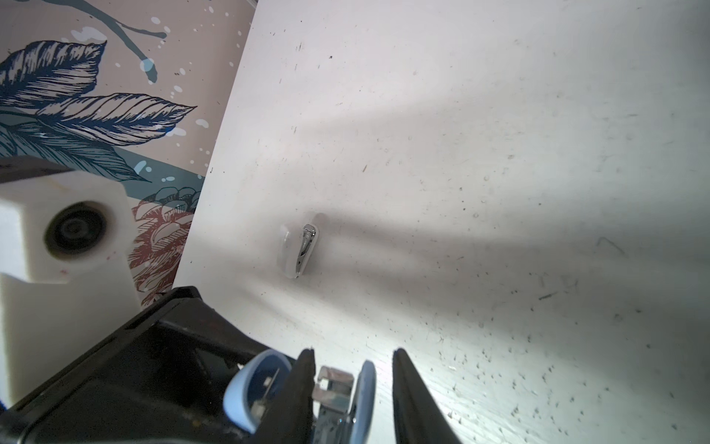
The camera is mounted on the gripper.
How far does the metal rail at [334, 380] lie from the point of view of this shot?
I'd say 10.2 cm.
How far does pixel [135, 100] lie from the point of view of this shot?
I'd say 49.9 cm.
How far does pixel [233, 141] lie from the point of view of this shot?
I'd say 49.6 cm.
How far does pixel [383, 106] lie from the point of view of this shot?
I'd say 27.9 cm.
How far does pixel [481, 389] lie from the point of view of this shot?
I'd say 16.9 cm.
How far does pixel [320, 146] lie from the point of view of this shot?
I'd say 32.9 cm.
What is the distance between the camera and pixel [482, 177]?
Approximately 20.0 cm.
How far do you reckon the metal rail at [334, 380] is from pixel [481, 389]?
Around 12.5 cm.
